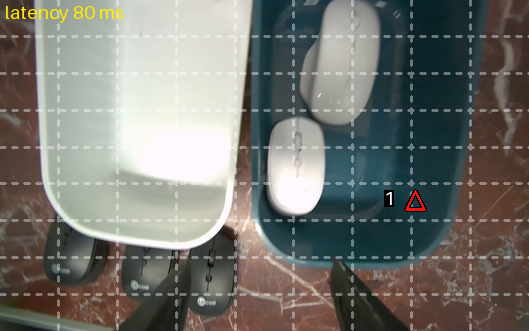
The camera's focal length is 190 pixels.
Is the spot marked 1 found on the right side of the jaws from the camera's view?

Yes

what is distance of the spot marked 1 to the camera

Approximately 179 mm

